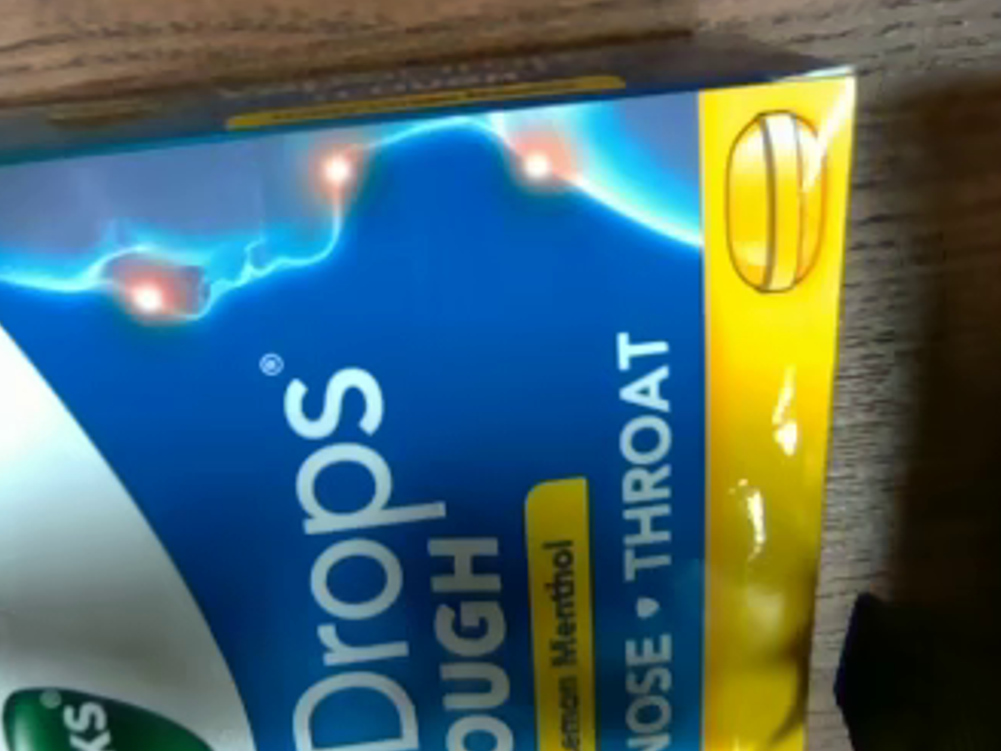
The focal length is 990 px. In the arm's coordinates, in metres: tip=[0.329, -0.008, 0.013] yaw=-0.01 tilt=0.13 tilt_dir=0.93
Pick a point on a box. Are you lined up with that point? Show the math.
Box: pixel (349, 352)
Where the gripper would land: (394, 637)
Offset right in the image ~ -0.004 m
Offset up in the image ~ 0.033 m
Image right, in the arm's axes = (cos(yaw), sin(yaw)) = (cos(-0.01), sin(-0.01)) = (1.000, -0.010)
Image up, in the arm's axes = (-sin(yaw), cos(yaw)) = (0.010, 1.000)
Move = offset right * image right + offset up * image up = -0.004 * (1.000, -0.010) + 0.033 * (0.010, 1.000) = (-0.004, 0.033) m
Target = tip + move = (0.329, -0.008) + (-0.004, 0.033) = (0.325, 0.025) m
Length of the move = sqrt((-0.004)**2 + 0.033**2) = 0.033 m
Lined up (within 0.02 m)? 0.033 >= 0.02, so no
